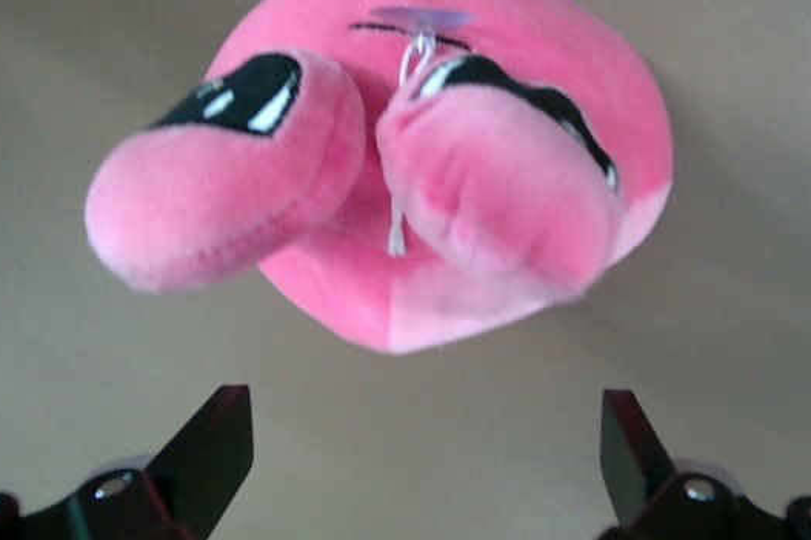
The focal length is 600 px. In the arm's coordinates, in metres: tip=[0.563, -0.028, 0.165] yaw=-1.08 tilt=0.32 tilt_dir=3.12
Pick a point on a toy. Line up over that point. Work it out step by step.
Toy: pixel (436, 203)
Spot straight below the gripper: (499, 180)
Error right in the image ~ 0.008 m (measured parallel to the ground, though from here the point appears left of the landing spot)
Error up in the image ~ 0.073 m (measured parallel to the ground, though from here the point appears below the landing spot)
Image right, in the arm's axes = (cos(yaw), sin(yaw)) = (cos(-1.08), sin(-1.08)) = (0.471, -0.882)
Image up, in the arm's axes = (-sin(yaw), cos(yaw)) = (0.882, 0.471)
Move = error right * image right + error up * image up = 0.008 * (0.471, -0.882) + 0.073 * (0.882, 0.471) = (0.068, 0.027) m
New position = tip + move = (0.563, -0.028) + (0.068, 0.027) = (0.631, -0.001) m
Length of the move = sqrt(0.068**2 + 0.027**2) = 0.073 m
Lined up before moving (within 0.02 m)? 0.073 >= 0.02, so no
